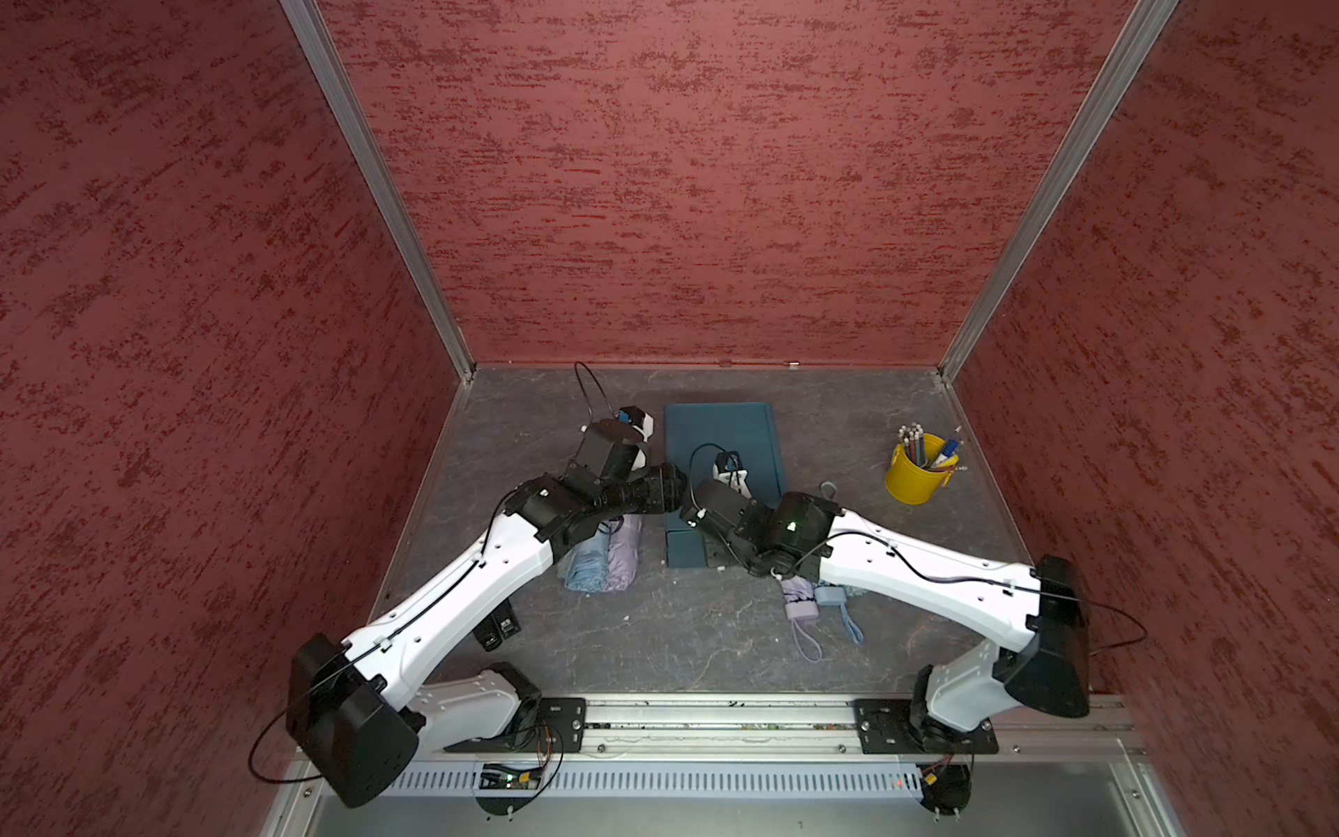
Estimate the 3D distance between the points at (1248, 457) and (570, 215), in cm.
105.4
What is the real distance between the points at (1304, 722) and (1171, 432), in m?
0.347
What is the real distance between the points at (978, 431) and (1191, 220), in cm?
57.1
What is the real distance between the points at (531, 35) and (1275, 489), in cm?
111.8
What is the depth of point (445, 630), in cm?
43.7
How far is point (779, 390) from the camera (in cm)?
119.9
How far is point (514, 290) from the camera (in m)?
1.100
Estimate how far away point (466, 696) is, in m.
0.563
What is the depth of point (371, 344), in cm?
90.4
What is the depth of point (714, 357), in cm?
126.0
